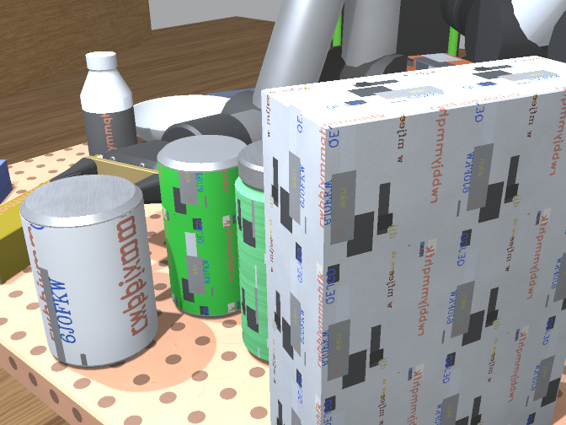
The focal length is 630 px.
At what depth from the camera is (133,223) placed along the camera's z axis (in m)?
0.398

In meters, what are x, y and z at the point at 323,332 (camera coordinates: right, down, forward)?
(0.017, 0.049, 0.256)

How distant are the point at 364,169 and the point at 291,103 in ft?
0.129

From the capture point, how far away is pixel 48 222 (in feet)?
1.232

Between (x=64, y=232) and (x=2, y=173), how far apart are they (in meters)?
0.337

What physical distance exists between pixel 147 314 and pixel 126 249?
0.187 ft

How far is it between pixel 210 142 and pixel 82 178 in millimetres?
91

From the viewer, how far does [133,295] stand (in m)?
0.412

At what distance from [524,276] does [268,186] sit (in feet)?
0.429

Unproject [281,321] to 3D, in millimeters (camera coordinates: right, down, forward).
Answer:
(-1, 51, 296)

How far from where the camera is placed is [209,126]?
1.843ft

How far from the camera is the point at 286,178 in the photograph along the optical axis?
25.8cm

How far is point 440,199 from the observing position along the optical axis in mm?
255

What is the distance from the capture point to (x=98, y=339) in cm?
40.9

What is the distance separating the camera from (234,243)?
1.467 feet

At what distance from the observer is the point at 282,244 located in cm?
27.6

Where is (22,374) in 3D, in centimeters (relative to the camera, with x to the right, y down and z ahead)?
(-17.9, 11.2, 44.5)
